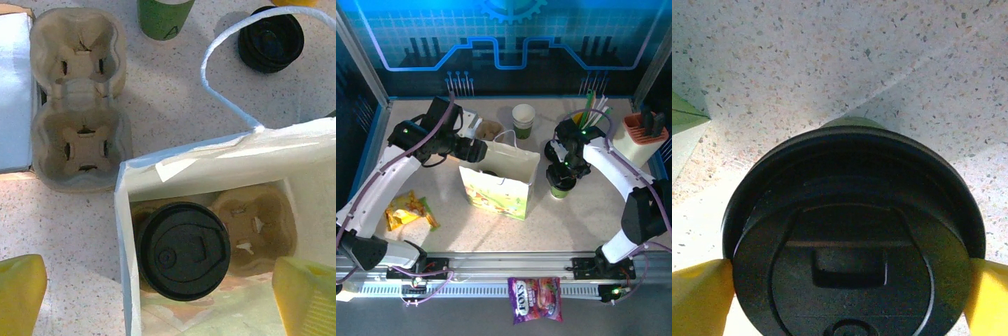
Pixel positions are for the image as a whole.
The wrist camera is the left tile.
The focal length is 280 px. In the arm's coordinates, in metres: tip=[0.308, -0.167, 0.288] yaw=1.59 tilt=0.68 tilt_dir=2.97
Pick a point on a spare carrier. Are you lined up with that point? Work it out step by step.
Spare carrier: pixel (78, 99)
Where the gripper would land if it went straight down: (128, 235)
Error right in the image ≈ -0.059 m
Error up in the image ≈ 0.149 m
Image right, in the arm's axes = (cos(yaw), sin(yaw)) = (cos(1.59), sin(1.59)) = (-0.019, 1.000)
Image up, in the arm's axes = (-sin(yaw), cos(yaw)) = (-1.000, -0.019)
Move = error right × image right + error up × image up = -0.059 × (-0.019, 1.000) + 0.149 × (-1.000, -0.019) = (-0.148, -0.062) m
New position = tip + move = (0.308, -0.167) + (-0.148, -0.062) = (0.160, -0.229) m
Distance to move = √((-0.148)² + (-0.062)²) = 0.160 m
Lined up (within 0.02 m)? 0.160 ≥ 0.02, so no
